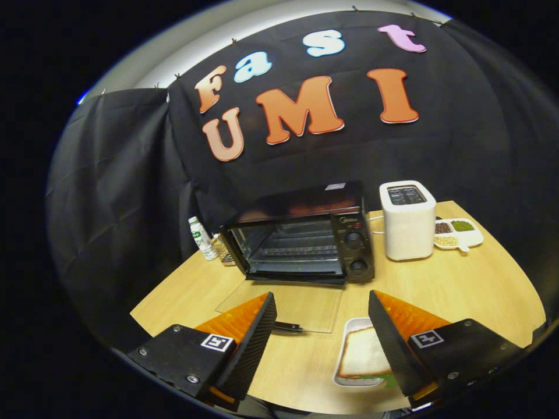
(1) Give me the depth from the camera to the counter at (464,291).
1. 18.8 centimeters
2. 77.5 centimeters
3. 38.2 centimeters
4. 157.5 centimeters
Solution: 1. 18.8 centimeters
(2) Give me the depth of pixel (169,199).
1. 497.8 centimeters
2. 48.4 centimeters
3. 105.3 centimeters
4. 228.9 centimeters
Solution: 3. 105.3 centimeters
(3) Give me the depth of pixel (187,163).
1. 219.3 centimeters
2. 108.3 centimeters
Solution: 2. 108.3 centimeters
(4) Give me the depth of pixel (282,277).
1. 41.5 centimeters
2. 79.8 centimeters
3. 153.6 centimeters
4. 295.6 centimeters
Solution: 1. 41.5 centimeters
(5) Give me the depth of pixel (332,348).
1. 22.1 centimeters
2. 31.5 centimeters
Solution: 1. 22.1 centimeters
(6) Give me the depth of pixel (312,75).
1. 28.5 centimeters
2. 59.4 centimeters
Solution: 2. 59.4 centimeters
